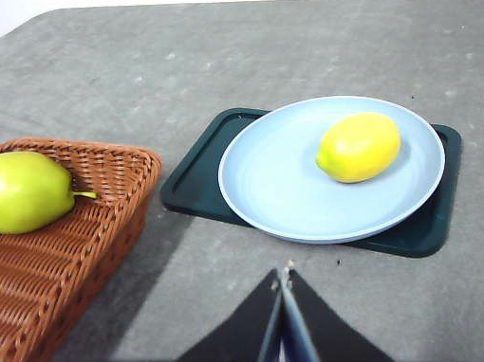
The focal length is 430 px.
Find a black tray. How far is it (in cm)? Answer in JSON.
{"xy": [190, 191], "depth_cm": 42.1}
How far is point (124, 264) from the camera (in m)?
0.37
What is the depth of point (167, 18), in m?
0.78
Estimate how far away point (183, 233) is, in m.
0.39
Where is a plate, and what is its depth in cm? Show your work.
Location: (271, 182)
Opposite edges: (218, 170), (442, 170)
Size in the image = 442 − 218 = 224 px
Actual size ≈ 19.2 cm
Distance = focal length × actual size ÷ size in the image = 430 × 19.2 ÷ 224 = 36.9 cm
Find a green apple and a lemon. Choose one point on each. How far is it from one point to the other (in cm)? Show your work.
Green apple: at (21, 189), depth ≈ 35.8 cm
Lemon: at (358, 147), depth ≈ 34.9 cm
Difference across the image ≈ 28.1 cm
Depth difference = 35.8 − 34.9 = 0.9 cm
Distance = √(difference across the image² + depth difference²) = √(28.1² + 0.9²) = 28.1 cm
